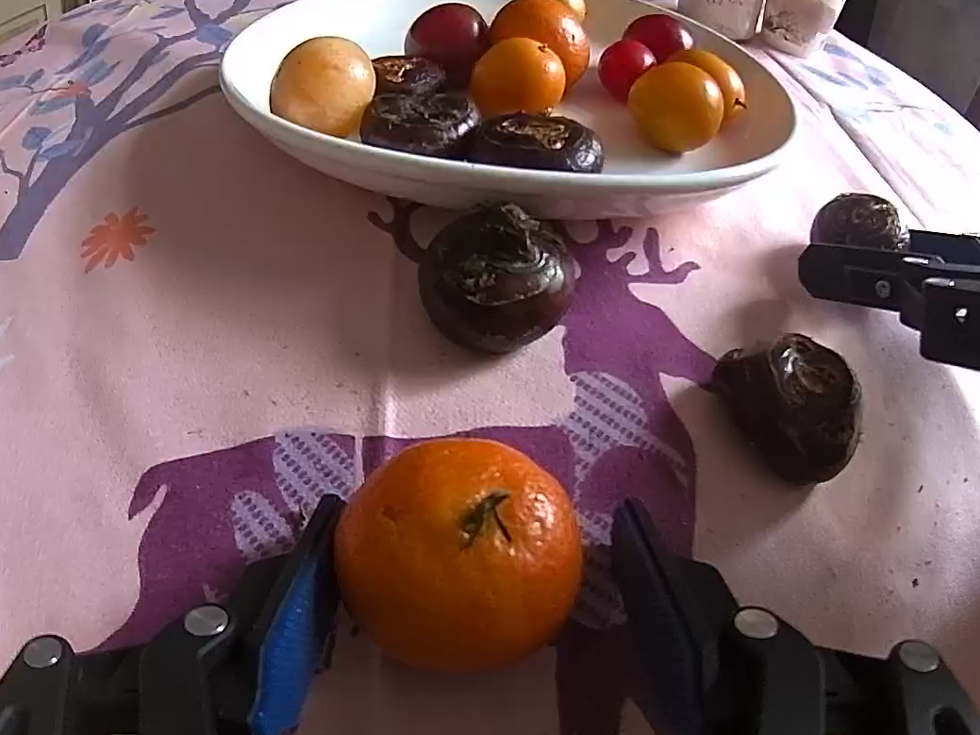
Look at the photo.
The orange measures 4.5cm across.
The orange sits 9.0cm from the camera.
